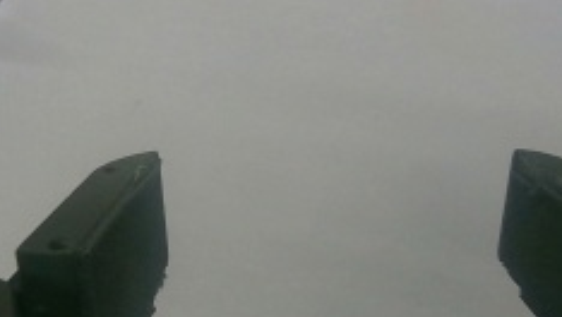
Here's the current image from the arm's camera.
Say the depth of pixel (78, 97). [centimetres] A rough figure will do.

21 cm

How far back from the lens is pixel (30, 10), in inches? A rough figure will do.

10 in

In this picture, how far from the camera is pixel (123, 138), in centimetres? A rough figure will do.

20 cm

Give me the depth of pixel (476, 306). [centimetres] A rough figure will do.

14 cm

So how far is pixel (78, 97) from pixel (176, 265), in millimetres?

88 mm

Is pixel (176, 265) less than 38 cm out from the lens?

yes

